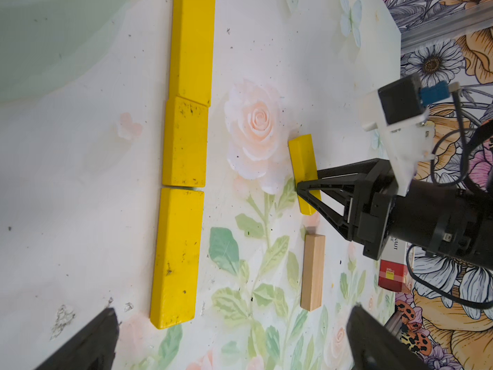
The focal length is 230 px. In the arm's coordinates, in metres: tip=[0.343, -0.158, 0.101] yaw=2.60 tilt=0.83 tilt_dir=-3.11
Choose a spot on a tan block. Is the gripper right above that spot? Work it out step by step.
Tan block: at (313, 273)
Where the gripper would land: (148, 262)
Offset right in the image ≈ 0.201 m
Offset up in the image ≈ -0.059 m
Image right, in the arm's axes = (cos(yaw), sin(yaw)) = (cos(2.60), sin(2.60)) = (-0.857, 0.516)
Image up, in the arm's axes = (-sin(yaw), cos(yaw)) = (-0.516, -0.857)
Move = offset right * image right + offset up * image up = 0.201 * (-0.857, 0.516) + (-0.059) * (-0.516, -0.857) = (-0.142, 0.154) m
Goal = tip + move = (0.343, -0.158) + (-0.142, 0.154) = (0.201, -0.004) m
Length of the move = sqrt((-0.142)^2 + 0.154^2) = 0.209 m
Lined up (within 0.02 m)? 0.209 >= 0.02, so no
